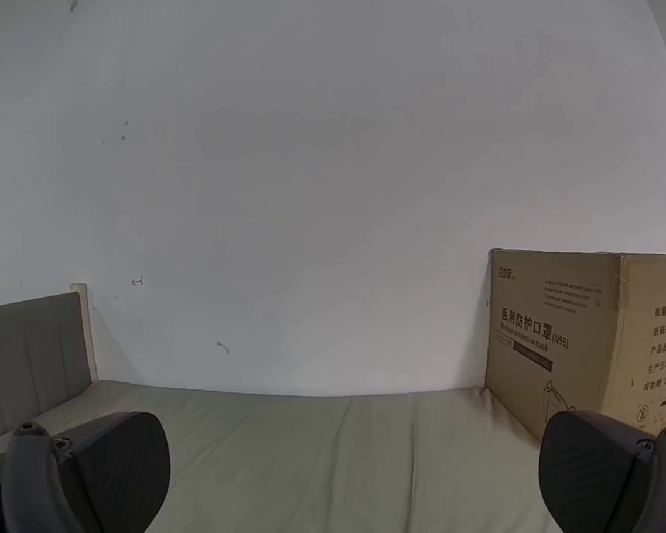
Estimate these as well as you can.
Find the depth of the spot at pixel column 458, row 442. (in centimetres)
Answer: 73.4 cm.
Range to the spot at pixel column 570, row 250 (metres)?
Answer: 1.054 m.
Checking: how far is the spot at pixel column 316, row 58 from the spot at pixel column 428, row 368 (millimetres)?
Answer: 1165 mm.
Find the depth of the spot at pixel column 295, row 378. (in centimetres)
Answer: 109.7 cm.
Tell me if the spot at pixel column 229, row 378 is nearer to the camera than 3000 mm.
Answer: Yes.
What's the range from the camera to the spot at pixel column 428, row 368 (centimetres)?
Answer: 109.0 cm.
